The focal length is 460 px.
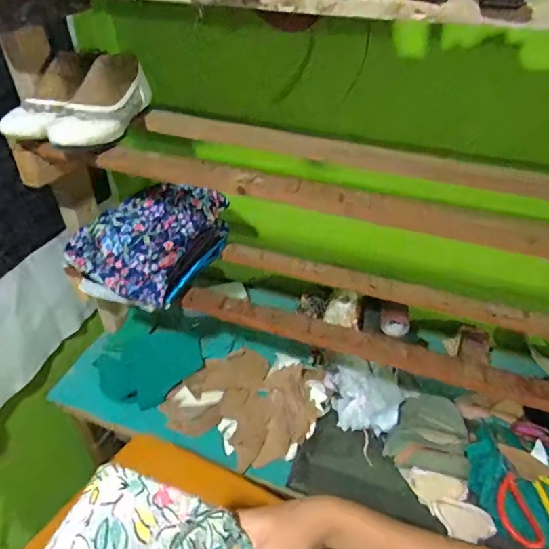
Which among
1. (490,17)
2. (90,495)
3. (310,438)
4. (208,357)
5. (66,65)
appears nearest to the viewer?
(90,495)

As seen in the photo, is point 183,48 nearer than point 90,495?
No

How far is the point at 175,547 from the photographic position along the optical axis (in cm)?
34.6

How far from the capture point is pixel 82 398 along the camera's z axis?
3.026 feet

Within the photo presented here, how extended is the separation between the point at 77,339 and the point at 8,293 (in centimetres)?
27.6

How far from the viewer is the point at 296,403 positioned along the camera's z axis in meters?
0.866

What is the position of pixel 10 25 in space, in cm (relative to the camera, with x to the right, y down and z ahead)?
(-35.4, -33.4, 61.7)

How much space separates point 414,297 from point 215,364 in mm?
429

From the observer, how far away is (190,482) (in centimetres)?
72.7

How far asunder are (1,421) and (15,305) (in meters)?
0.268

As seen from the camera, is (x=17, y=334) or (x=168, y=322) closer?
(x=17, y=334)

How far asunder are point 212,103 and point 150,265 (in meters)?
0.536

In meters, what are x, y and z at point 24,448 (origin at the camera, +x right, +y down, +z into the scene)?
(-0.535, 0.372, 0.985)

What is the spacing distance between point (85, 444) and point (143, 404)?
26.6cm

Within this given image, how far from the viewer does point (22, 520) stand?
0.986 m

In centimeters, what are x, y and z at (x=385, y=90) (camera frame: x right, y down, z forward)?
(22.4, -37.3, 93.1)

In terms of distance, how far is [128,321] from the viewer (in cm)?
105.7

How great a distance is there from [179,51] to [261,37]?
22.0 centimetres

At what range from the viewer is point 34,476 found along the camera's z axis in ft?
3.292

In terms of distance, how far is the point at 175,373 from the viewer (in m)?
0.956

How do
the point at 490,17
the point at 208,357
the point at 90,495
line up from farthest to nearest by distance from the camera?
the point at 208,357 > the point at 490,17 > the point at 90,495

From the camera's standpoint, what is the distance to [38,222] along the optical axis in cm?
85.7

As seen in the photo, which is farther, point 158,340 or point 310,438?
point 158,340
